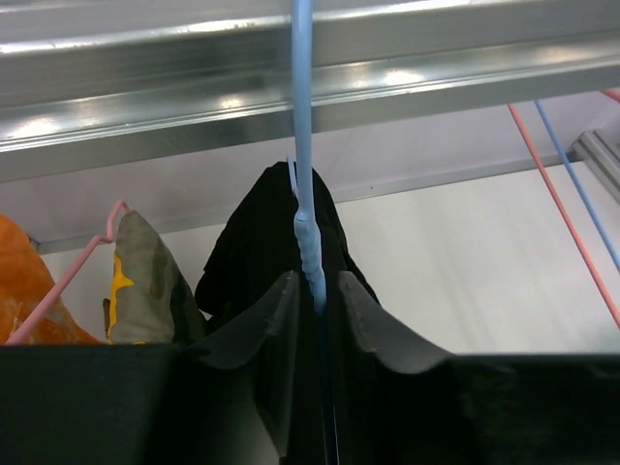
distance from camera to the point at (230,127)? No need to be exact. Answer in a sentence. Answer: In this image, the depth of the point at (230,127) is roughly 8cm.
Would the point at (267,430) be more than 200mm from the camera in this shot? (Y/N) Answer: N.
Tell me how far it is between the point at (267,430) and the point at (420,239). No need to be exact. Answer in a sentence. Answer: In the real scene, the point at (267,430) and the point at (420,239) are separated by 57cm, point to point.
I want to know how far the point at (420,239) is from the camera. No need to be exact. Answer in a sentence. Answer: In this image, the depth of the point at (420,239) is roughly 62cm.
